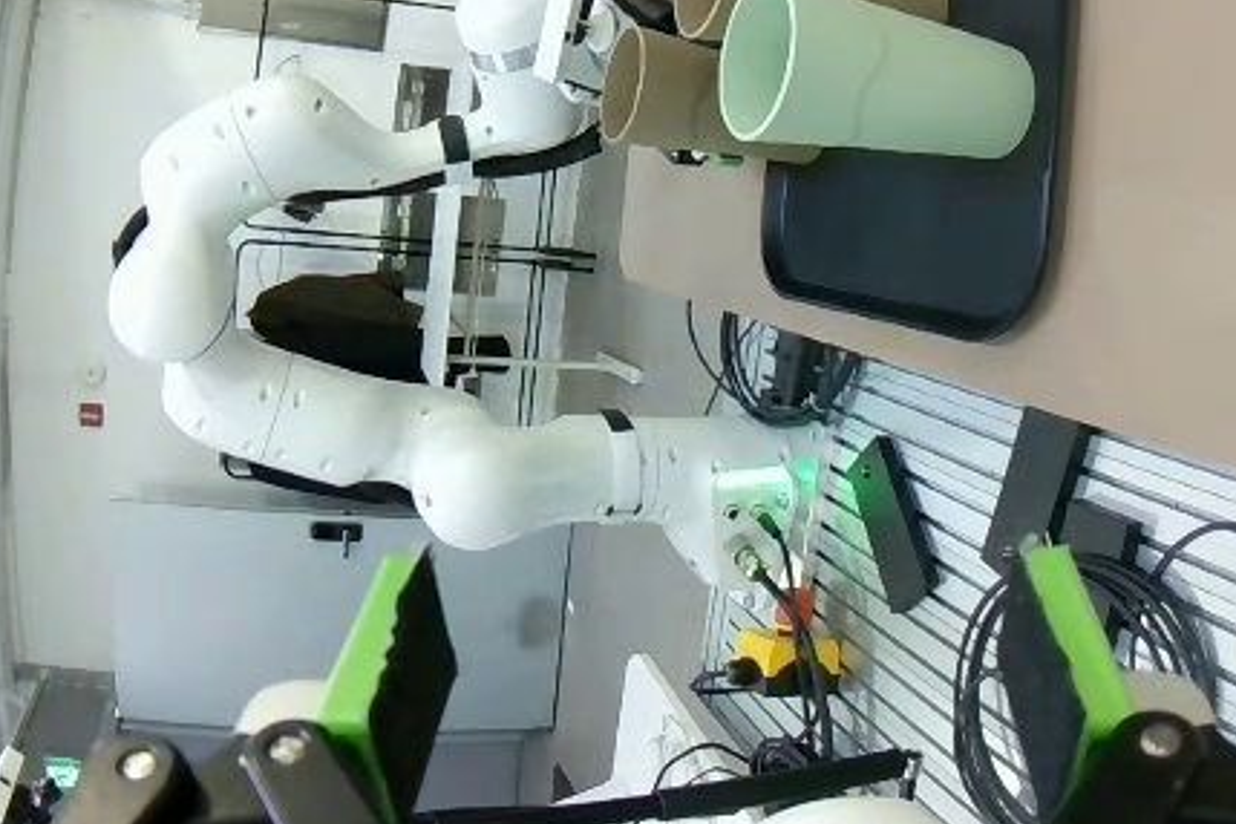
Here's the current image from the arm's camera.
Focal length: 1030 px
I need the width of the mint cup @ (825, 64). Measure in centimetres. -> 7.3 centimetres, roughly.
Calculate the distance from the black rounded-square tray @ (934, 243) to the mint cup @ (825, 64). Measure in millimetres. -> Roughly 189 millimetres.
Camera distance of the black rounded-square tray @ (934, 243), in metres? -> Estimated at 0.627 metres.
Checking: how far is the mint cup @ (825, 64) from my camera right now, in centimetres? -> Depth: 48.1 centimetres.
